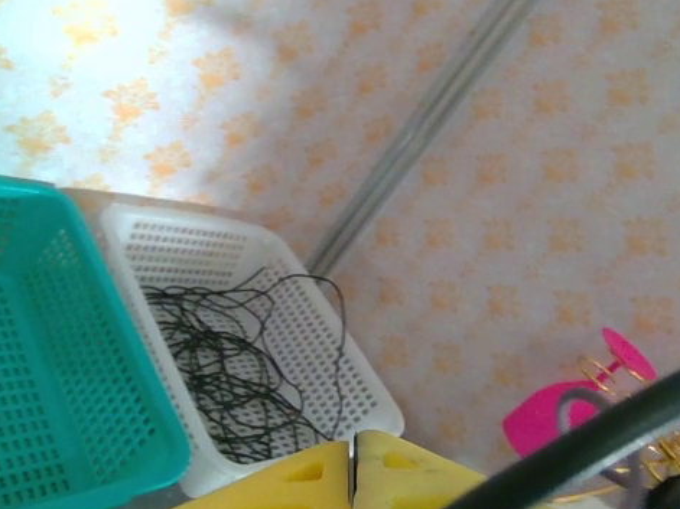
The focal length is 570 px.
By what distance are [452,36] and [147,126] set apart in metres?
0.43

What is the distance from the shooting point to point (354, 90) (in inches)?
29.46

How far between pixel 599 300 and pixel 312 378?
0.37 metres

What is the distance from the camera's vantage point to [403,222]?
2.918 ft

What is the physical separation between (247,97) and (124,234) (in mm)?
212

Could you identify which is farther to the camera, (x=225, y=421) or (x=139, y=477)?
(x=225, y=421)

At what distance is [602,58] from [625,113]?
0.08m

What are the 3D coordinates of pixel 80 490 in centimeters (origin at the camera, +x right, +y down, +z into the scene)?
(-21.7, 19.8, 47.8)

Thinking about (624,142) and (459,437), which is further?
(459,437)

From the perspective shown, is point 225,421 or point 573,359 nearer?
point 225,421

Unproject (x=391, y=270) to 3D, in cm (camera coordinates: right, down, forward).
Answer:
(8.3, 2.5, 90.1)

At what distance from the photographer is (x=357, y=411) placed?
0.66 metres

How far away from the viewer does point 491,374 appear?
78.6cm

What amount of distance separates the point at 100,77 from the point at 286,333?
0.37m

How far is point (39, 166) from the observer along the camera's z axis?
1.913 feet

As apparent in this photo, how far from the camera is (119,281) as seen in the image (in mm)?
563

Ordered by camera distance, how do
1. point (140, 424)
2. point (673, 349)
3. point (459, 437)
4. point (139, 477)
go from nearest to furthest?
point (139, 477) < point (140, 424) < point (673, 349) < point (459, 437)

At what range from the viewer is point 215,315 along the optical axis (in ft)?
2.45

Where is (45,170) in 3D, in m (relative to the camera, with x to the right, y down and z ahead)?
(-0.304, -0.087, 0.591)

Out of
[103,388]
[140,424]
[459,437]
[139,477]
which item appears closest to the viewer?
[139,477]

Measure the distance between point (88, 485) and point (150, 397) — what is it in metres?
0.10

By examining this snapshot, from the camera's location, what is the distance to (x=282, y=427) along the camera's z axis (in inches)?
25.88

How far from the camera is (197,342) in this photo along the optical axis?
68.1cm
